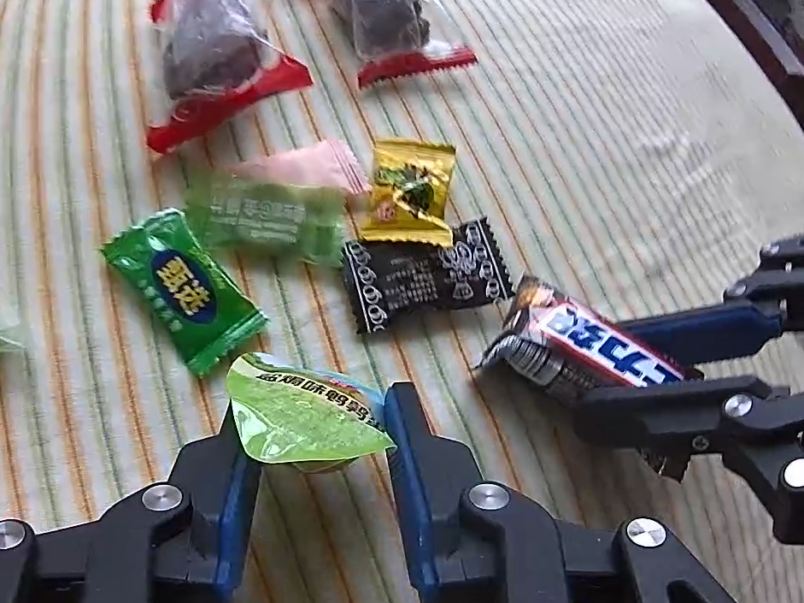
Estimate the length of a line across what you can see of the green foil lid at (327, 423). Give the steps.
Actual size ≈ 3.2 cm
Edge pixels: (229, 400), (393, 440)
Size in pixels = sqrt((393 - 229)^2 + (440 - 400)^2) = 169 px
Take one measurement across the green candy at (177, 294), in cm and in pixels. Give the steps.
Actual size ≈ 2.2 cm
Edge pixels: (152, 314), (218, 264)
Size in pixels = sqrt((218 - 152)^2 + (314 - 264)^2) = 83 px
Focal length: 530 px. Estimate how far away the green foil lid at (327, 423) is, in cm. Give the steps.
Depth = focal length * actual size / size in pixels = 530 * 3.2 / 169 = 10.0 cm
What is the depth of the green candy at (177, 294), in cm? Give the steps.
Depth = focal length * actual size / size in pixels = 530 * 2.2 / 83 = 14.0 cm
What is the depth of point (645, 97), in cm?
23.5
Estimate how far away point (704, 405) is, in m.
0.10
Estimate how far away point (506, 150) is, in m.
0.19
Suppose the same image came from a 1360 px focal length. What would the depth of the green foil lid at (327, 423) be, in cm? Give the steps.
Depth = focal length * actual size / size in pixels = 1360 * 3.2 / 169 = 25.8 cm
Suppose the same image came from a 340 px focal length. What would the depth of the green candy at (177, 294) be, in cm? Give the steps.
Depth = focal length * actual size / size in pixels = 340 * 2.2 / 83 = 9.0 cm
